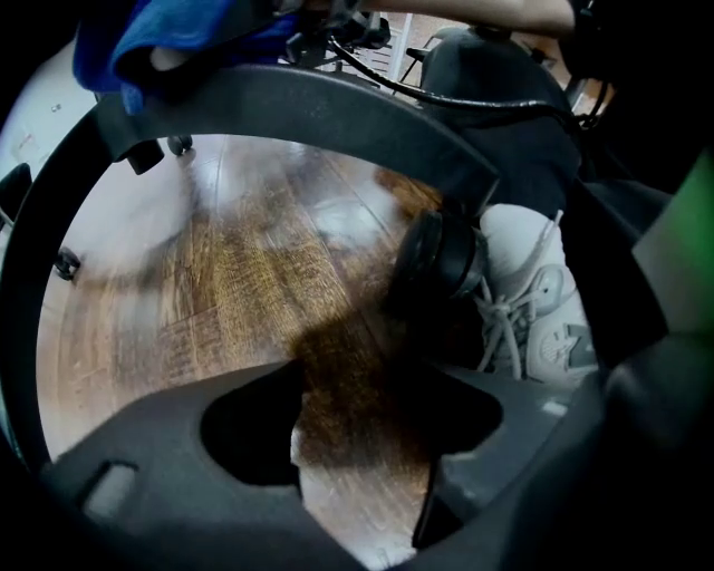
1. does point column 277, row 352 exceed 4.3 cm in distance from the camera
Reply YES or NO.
YES
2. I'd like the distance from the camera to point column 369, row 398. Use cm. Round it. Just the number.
9
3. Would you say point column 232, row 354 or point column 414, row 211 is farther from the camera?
point column 414, row 211
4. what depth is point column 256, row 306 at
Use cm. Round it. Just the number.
11
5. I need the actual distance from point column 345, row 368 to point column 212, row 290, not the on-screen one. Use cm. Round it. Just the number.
12
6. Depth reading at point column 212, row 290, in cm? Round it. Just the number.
11
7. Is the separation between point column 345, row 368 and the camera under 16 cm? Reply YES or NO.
YES
